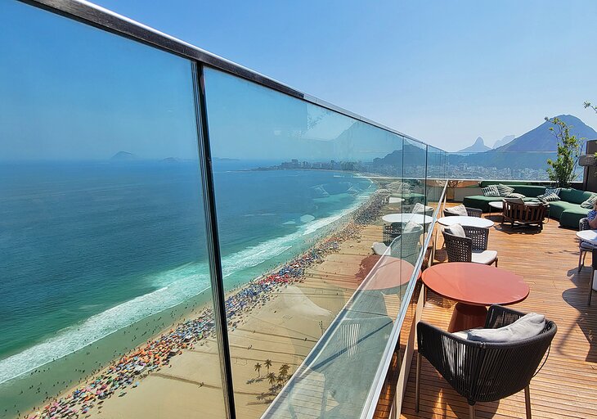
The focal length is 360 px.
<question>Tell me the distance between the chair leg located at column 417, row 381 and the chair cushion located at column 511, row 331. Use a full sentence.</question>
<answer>Measured point to point, the chair leg located at column 417, row 381 and the chair cushion located at column 511, row 331 are 76cm apart.</answer>
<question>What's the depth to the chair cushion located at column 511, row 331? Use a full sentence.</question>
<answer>The distance between the lens and the chair cushion located at column 511, row 331 is 227cm.</answer>
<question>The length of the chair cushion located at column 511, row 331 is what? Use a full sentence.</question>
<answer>The maximum extent of the chair cushion located at column 511, row 331 is roughly 50cm.</answer>
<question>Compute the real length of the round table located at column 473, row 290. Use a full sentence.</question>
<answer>The longest side of the round table located at column 473, row 290 is approximately 85cm.</answer>
